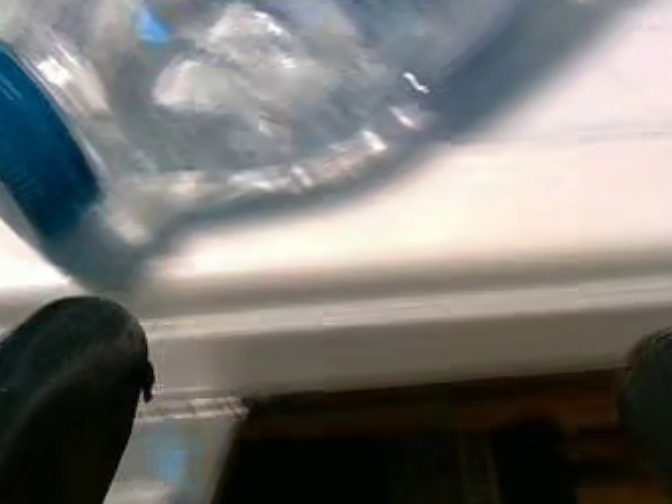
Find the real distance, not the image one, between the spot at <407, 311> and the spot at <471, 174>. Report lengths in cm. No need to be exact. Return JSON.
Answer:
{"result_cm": 3}
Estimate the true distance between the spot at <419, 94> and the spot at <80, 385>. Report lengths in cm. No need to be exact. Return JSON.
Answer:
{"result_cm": 9}
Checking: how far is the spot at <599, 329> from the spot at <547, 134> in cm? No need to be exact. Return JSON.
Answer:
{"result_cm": 4}
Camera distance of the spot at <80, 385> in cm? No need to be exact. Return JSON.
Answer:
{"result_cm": 8}
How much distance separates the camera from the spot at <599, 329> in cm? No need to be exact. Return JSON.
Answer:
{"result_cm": 14}
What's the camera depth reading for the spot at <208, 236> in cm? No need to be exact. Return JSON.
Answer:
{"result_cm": 14}
